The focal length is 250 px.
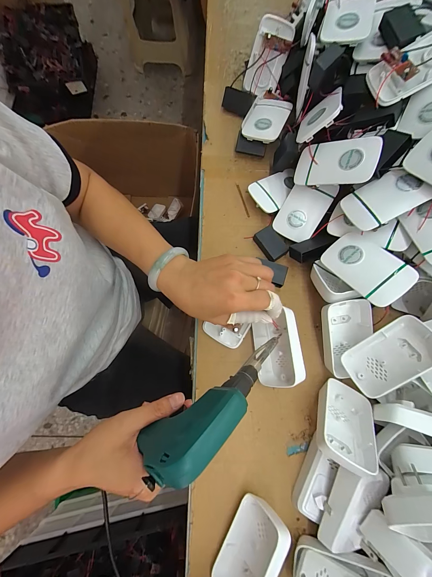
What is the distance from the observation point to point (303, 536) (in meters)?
0.283

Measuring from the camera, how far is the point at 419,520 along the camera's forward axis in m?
0.199

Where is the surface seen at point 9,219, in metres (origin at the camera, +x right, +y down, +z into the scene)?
(-0.167, -0.055, 0.200)

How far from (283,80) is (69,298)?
0.479 metres

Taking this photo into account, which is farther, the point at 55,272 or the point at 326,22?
the point at 326,22

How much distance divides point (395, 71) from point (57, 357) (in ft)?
1.608

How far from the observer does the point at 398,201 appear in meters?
0.286

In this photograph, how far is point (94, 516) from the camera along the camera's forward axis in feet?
2.352

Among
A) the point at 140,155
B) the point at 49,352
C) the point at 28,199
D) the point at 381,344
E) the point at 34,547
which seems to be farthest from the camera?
the point at 140,155

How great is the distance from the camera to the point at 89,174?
326 mm

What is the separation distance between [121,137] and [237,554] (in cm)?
115.6

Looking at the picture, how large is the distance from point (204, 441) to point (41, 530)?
2.987 ft

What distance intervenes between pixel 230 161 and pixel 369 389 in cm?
38.6

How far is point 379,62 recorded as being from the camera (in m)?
0.303

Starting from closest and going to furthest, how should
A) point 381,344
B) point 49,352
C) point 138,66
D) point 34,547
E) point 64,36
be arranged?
point 49,352
point 381,344
point 34,547
point 64,36
point 138,66

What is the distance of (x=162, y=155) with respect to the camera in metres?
1.005

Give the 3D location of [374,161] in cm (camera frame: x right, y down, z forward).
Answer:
(18.2, -14.6, 28.5)

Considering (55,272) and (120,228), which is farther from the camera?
(120,228)

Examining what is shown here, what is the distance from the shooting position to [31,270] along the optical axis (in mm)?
215

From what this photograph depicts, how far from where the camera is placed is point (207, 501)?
0.297 metres

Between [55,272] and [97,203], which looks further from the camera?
[97,203]

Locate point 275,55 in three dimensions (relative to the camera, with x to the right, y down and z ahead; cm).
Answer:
(9.7, -38.0, 40.5)

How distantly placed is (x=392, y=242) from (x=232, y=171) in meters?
0.259
